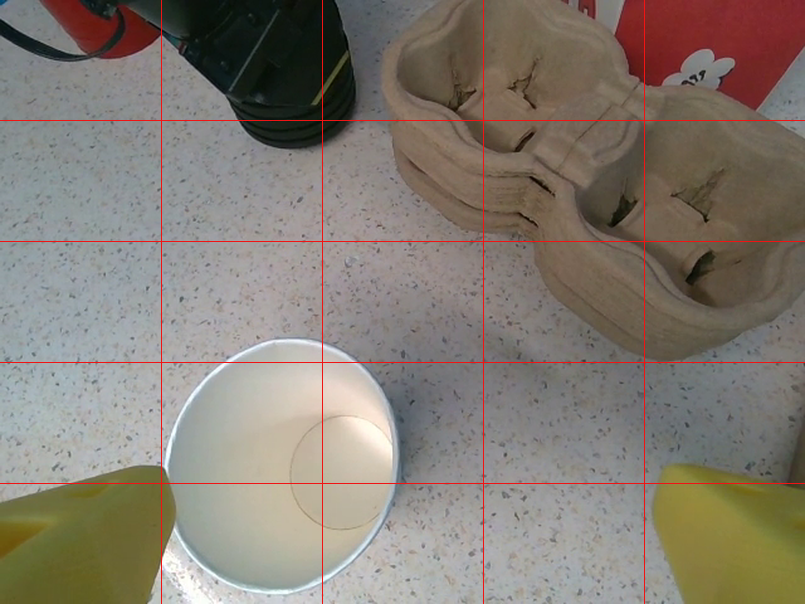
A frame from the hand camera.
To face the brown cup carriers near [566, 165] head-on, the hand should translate 2.8 inches right and 1.2 inches up.
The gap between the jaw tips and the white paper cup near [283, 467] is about 7.9 inches.
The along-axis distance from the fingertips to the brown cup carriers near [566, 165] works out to 6.3 inches.
